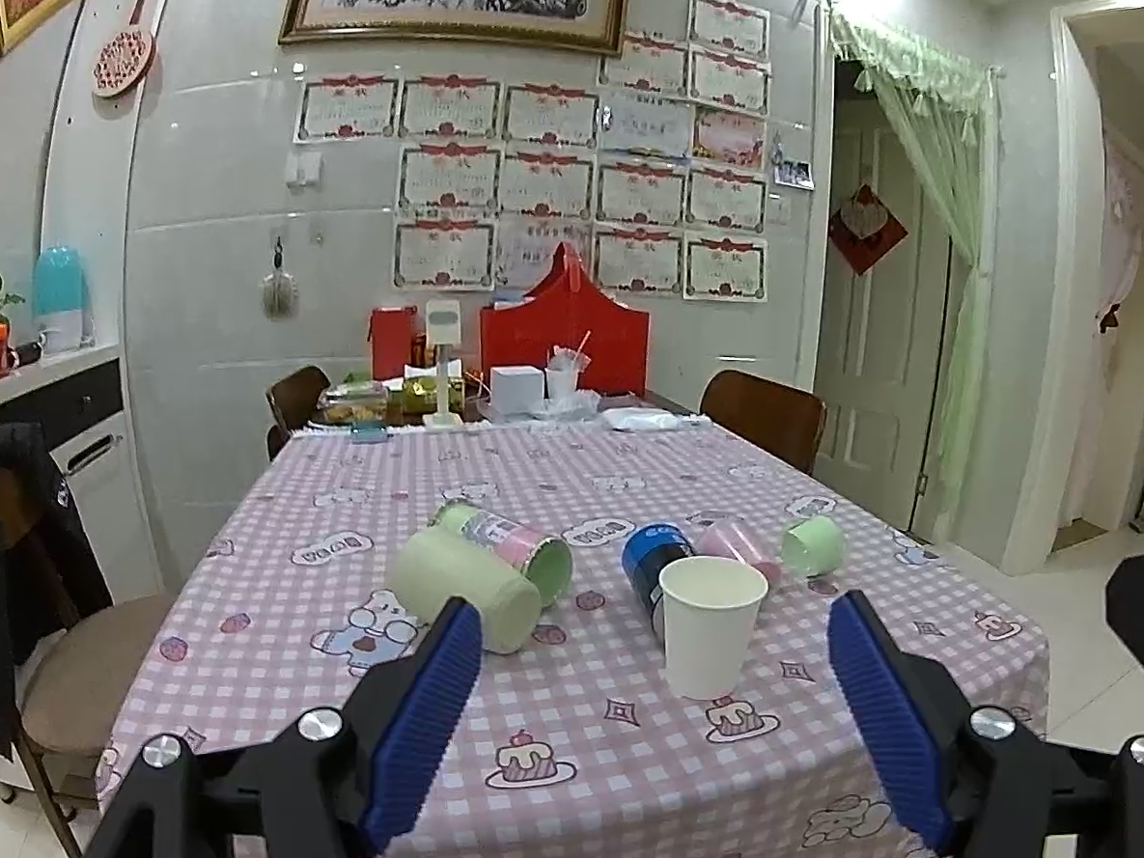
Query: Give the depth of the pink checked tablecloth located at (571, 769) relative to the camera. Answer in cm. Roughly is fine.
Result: Depth: 32 cm.
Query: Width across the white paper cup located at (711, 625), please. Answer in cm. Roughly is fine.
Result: Around 6 cm, I'd say.
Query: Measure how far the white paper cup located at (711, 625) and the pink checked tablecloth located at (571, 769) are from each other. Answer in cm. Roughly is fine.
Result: roughly 13 cm
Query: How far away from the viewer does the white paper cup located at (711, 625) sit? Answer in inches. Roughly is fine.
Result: 15 in or so.
